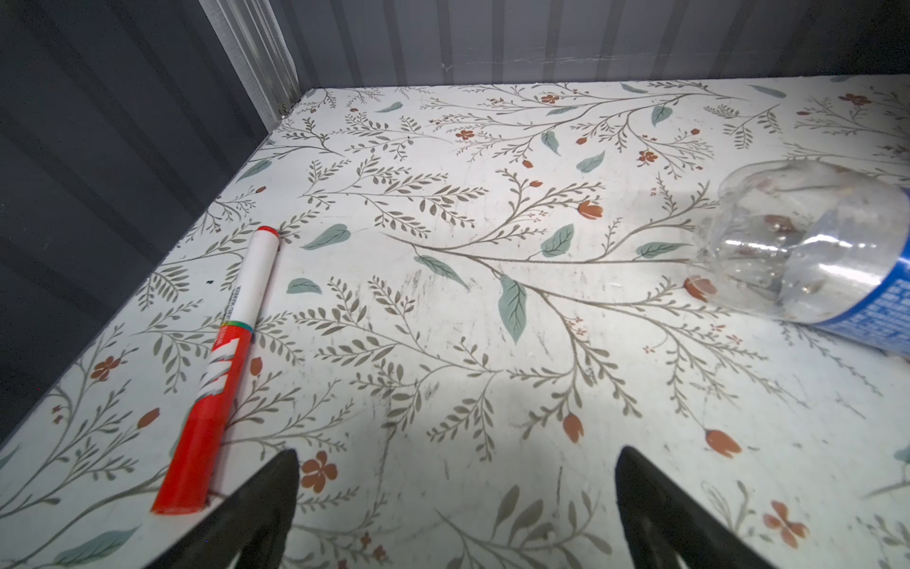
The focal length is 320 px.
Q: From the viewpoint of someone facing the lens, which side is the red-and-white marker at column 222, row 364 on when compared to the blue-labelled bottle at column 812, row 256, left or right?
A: right
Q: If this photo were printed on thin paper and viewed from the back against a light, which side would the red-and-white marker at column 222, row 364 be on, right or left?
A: right
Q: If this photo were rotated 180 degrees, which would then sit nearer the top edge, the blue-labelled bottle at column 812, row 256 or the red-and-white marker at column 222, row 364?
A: the red-and-white marker
